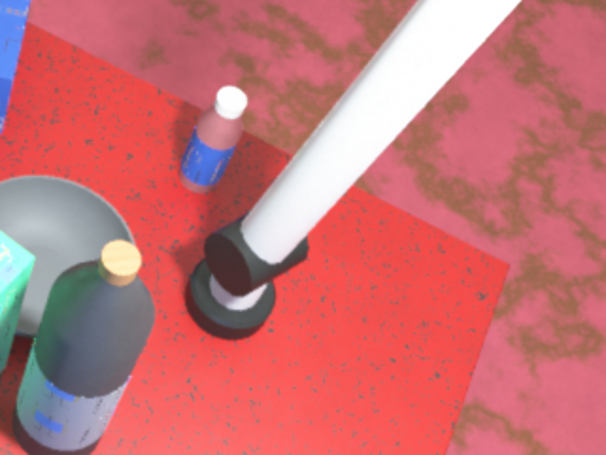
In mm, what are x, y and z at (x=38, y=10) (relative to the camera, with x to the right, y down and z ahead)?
(-486, -402, 2284)

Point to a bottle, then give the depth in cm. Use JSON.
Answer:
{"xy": [212, 142], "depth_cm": 129.7}

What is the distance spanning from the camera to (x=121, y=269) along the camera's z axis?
92.0 centimetres

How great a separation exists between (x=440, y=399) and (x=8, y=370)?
45.1 centimetres

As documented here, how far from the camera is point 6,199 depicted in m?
1.248

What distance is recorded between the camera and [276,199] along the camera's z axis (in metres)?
1.111

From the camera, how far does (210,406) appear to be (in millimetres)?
1233

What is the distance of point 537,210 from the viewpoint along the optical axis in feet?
7.872

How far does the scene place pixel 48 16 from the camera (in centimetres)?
228.3

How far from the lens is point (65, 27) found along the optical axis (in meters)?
2.282

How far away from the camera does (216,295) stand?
1.258m

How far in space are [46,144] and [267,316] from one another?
0.309 meters

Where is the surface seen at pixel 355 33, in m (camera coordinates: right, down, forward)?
(0.100, -0.379, 2.503)

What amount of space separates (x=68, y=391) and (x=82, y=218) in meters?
0.297
